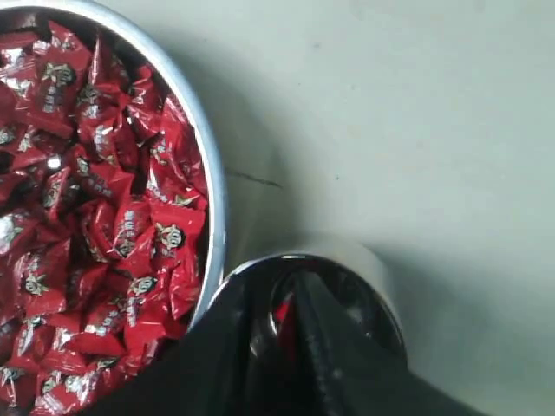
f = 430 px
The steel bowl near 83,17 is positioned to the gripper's left.
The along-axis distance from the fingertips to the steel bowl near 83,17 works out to 12.2 cm.
